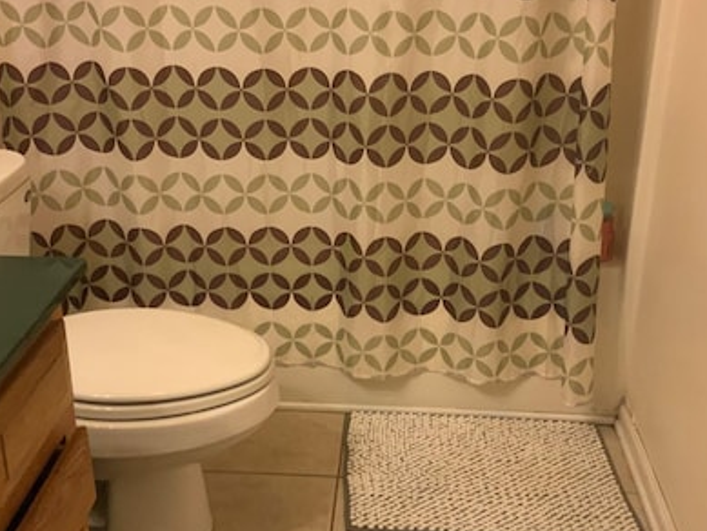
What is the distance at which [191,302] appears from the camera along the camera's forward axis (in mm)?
2263

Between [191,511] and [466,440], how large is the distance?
2.23ft

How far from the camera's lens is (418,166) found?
2110 millimetres

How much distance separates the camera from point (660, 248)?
2.04m

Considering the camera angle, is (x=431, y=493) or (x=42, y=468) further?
(x=431, y=493)

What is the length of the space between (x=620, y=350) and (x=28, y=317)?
1.59 metres

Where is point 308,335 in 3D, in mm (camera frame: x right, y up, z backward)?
(-105, -162, -2292)

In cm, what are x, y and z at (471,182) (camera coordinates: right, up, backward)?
(25, 18, -211)

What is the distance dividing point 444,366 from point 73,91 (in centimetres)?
103

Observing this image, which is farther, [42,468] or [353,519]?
[353,519]

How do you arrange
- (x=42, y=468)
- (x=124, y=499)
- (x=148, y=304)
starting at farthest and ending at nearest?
(x=148, y=304) > (x=124, y=499) > (x=42, y=468)

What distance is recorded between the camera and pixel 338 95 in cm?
205

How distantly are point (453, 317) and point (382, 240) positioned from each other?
25 centimetres

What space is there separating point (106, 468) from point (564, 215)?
1.08 metres

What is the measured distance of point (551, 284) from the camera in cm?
221

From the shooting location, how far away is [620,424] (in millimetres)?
2332

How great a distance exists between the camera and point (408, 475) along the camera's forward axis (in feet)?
7.15

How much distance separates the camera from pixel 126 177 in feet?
7.03

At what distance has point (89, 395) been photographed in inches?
65.4

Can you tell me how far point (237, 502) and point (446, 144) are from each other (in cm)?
88

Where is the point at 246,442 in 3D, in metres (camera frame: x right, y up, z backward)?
(-0.25, -0.41, -2.30)

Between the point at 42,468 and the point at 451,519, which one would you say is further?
the point at 451,519

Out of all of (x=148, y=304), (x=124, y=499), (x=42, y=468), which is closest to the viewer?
(x=42, y=468)
